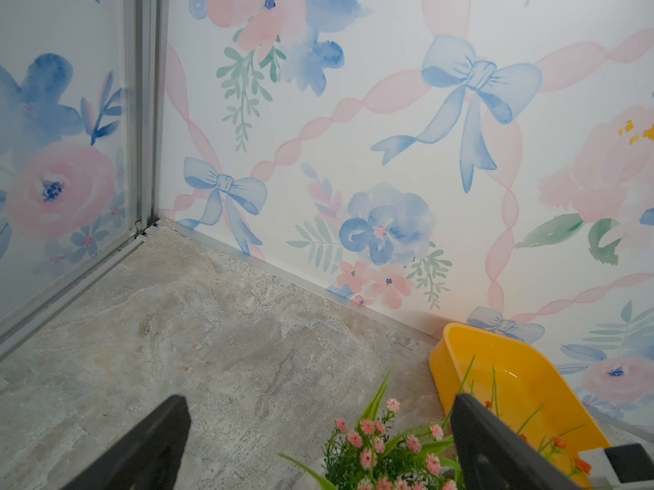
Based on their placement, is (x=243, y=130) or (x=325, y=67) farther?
(x=243, y=130)

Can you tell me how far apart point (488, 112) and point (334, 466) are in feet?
1.329

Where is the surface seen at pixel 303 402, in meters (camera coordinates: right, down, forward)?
(-0.030, 0.185, 0.340)

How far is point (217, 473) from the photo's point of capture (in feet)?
0.847

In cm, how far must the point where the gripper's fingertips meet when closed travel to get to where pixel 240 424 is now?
25.8

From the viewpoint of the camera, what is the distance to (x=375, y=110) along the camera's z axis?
37.3 centimetres

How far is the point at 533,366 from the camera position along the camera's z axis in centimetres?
51.3

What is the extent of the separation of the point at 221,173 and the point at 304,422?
35.9 cm

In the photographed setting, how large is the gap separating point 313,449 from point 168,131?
0.459 meters

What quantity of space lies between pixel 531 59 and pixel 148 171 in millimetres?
541

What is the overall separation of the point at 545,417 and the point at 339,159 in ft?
1.774

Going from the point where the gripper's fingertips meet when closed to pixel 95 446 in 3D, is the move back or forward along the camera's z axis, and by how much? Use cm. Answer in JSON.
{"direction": "forward", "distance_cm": 14.2}

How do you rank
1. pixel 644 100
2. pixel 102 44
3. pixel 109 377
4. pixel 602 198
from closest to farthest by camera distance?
pixel 109 377
pixel 102 44
pixel 644 100
pixel 602 198

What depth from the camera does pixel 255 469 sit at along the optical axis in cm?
27.3

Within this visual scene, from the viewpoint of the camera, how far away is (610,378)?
1.831ft

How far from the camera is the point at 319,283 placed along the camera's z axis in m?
0.524

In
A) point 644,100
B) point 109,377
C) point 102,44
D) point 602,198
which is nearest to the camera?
point 109,377

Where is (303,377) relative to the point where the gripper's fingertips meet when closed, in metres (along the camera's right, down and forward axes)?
(-0.029, 0.114, 0.271)

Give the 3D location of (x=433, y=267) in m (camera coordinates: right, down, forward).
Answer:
(0.185, 0.037, 0.482)

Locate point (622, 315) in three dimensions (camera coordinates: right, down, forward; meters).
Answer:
(0.513, 0.114, 0.485)

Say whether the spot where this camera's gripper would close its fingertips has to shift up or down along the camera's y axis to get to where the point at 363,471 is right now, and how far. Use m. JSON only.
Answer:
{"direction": "down", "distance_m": 0.084}

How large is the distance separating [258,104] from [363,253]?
27.4cm

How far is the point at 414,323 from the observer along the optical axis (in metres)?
0.548

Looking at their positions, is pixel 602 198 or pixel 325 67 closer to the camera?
pixel 325 67

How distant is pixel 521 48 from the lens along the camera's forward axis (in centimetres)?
32.6

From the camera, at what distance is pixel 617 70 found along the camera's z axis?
0.326m

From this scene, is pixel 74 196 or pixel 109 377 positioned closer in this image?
pixel 109 377
